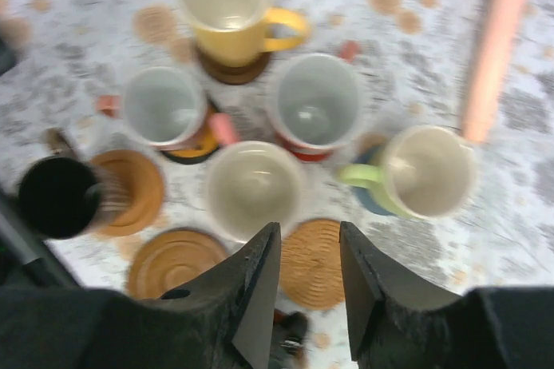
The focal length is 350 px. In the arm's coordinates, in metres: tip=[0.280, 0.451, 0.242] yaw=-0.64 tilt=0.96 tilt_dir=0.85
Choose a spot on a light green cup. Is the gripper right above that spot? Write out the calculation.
Light green cup: at (417, 176)
Spot straight below the gripper: (293, 222)
Error right in the image ≈ 0.147 m
Error up in the image ≈ 0.049 m
Image right, in the arm's axes = (cos(yaw), sin(yaw)) = (cos(-0.64), sin(-0.64)) = (0.802, -0.597)
Image up, in the arm's axes = (-sin(yaw), cos(yaw)) = (0.597, 0.802)
Move = error right × image right + error up × image up = 0.147 × (0.802, -0.597) + 0.049 × (0.597, 0.802) = (0.147, -0.048) m
Target = tip + move = (0.280, 0.451) + (0.147, -0.048) = (0.427, 0.403) m
Length of the move = √(0.147² + (-0.048)²) = 0.155 m
Lined up (within 0.02 m)? 0.155 ≥ 0.02, so no
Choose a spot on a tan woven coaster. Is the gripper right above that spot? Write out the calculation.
Tan woven coaster: at (311, 281)
Spot straight below the gripper: (293, 222)
Error right in the image ≈ 0.025 m
Error up in the image ≈ -0.067 m
Image right, in the arm's axes = (cos(yaw), sin(yaw)) = (cos(-0.64), sin(-0.64)) = (0.802, -0.597)
Image up, in the arm's axes = (-sin(yaw), cos(yaw)) = (0.597, 0.802)
Move = error right × image right + error up × image up = 0.025 × (0.802, -0.597) + (-0.067) × (0.597, 0.802) = (-0.020, -0.069) m
Target = tip + move = (0.280, 0.451) + (-0.020, -0.069) = (0.260, 0.382) m
Length of the move = √((-0.020)² + (-0.069)²) = 0.072 m
Lined up (within 0.02 m)? 0.072 ≥ 0.02, so no
